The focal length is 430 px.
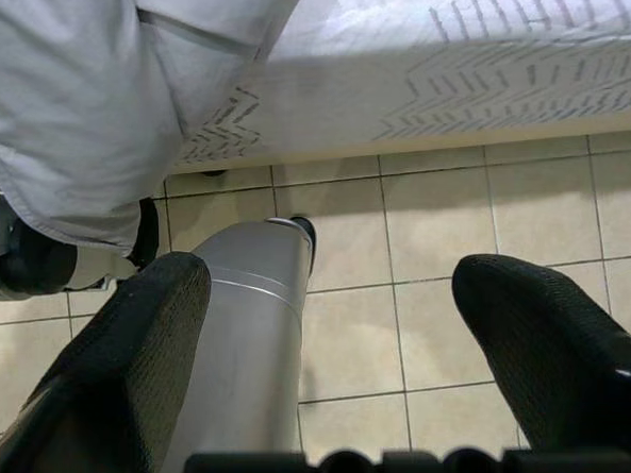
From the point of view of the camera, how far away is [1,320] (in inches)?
26.53

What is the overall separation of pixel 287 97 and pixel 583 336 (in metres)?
0.334

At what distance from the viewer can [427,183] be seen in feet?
2.339

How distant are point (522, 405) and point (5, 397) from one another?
82.5 cm

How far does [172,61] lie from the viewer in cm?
26.3

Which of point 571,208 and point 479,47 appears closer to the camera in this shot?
point 479,47

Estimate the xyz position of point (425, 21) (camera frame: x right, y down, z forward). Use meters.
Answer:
(0.075, -0.148, 0.297)

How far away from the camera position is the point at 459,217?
716mm

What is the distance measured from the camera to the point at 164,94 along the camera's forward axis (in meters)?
0.280

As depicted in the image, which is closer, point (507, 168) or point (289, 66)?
point (289, 66)

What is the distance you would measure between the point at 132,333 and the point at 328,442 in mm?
704

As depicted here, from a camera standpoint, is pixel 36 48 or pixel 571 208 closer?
pixel 36 48

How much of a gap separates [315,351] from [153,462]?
2.102 feet

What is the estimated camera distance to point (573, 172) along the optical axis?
0.730m

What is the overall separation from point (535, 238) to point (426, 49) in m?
0.516

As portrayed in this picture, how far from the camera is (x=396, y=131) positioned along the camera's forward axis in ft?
1.568

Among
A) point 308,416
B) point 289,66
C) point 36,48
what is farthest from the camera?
point 308,416

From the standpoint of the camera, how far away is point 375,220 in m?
0.707

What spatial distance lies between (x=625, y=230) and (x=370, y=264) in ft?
1.431

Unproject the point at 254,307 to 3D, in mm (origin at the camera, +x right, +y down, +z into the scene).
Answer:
(-26, 30, 180)

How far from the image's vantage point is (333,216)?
2.311ft

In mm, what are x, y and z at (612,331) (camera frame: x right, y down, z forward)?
(44, 14, 65)

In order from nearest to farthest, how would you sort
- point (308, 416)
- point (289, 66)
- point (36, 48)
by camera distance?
1. point (36, 48)
2. point (289, 66)
3. point (308, 416)
